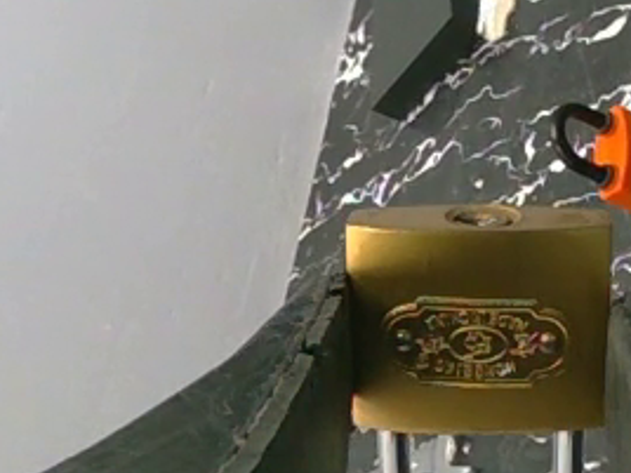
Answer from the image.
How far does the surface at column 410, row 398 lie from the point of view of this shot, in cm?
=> Maybe 14.1 cm.
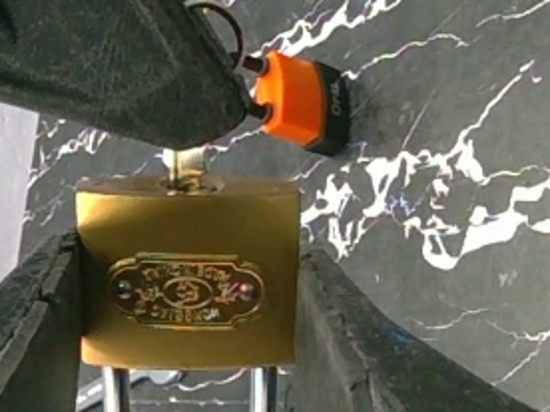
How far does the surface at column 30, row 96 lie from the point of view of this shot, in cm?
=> Maybe 12.9 cm.
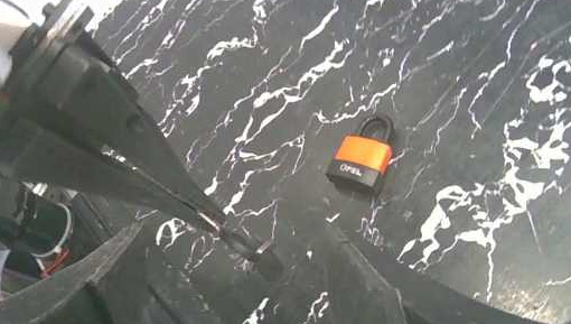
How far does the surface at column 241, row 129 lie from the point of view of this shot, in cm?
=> Maybe 50.9 cm.
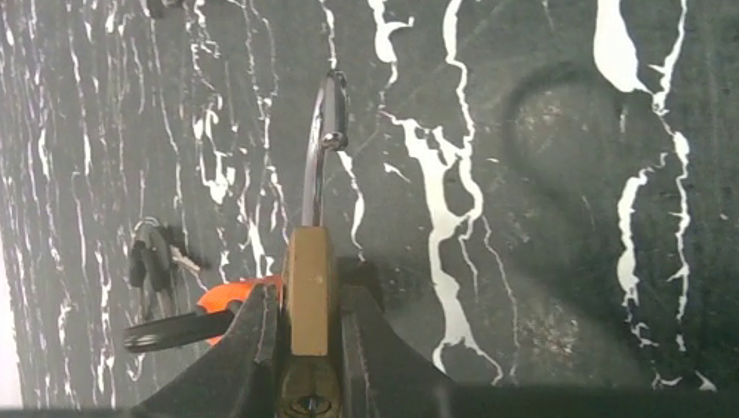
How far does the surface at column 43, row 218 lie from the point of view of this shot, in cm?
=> Maybe 53.1 cm.
